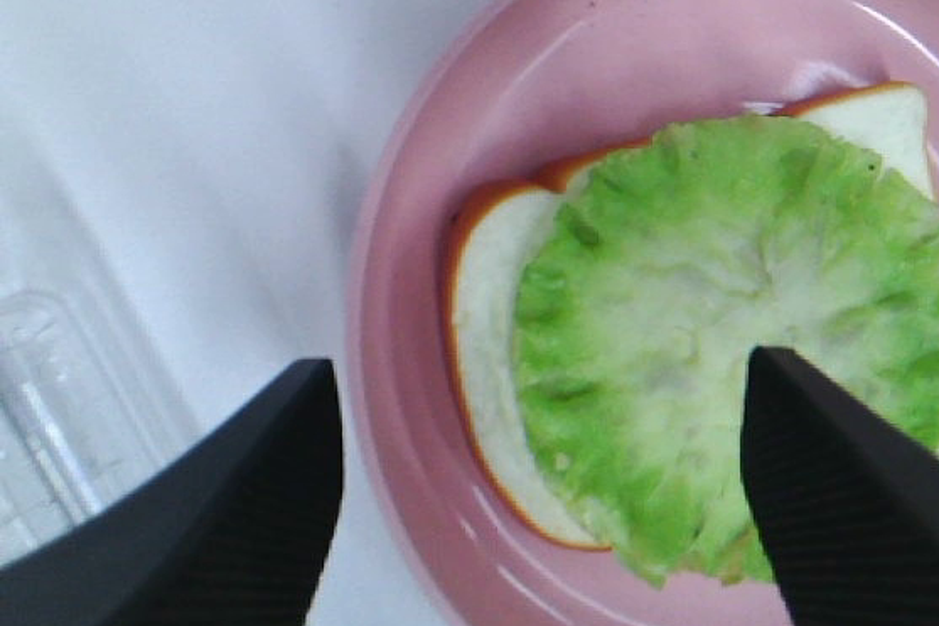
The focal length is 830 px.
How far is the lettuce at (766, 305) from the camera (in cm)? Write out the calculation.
True size ≈ 11.3 cm
Endpoints: (545, 478), (915, 190)
Size in the image = √((915 − 545)² + (478 − 190)²) = 469 px
Depth = focal length × true size ÷ size in the image = 830 × 11.3 ÷ 469 = 20.0 cm
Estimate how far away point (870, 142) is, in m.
0.213
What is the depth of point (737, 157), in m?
0.203
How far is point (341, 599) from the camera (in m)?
0.217
